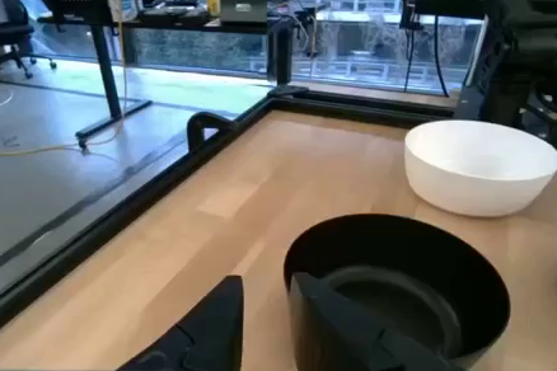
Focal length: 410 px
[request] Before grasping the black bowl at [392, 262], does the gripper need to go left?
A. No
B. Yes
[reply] A.
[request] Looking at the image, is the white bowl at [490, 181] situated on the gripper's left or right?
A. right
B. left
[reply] A.
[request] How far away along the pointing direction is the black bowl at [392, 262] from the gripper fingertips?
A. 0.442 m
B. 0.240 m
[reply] B.
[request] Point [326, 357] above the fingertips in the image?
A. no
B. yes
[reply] A.
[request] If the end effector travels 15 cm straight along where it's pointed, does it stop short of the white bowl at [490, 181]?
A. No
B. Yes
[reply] B.
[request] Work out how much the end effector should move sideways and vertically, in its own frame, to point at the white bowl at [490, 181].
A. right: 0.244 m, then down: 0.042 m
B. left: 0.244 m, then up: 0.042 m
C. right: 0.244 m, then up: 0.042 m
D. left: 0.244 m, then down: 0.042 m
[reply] A.
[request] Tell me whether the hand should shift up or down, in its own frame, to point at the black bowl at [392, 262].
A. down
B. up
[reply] A.
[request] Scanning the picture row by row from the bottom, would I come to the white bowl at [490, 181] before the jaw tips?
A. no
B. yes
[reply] A.
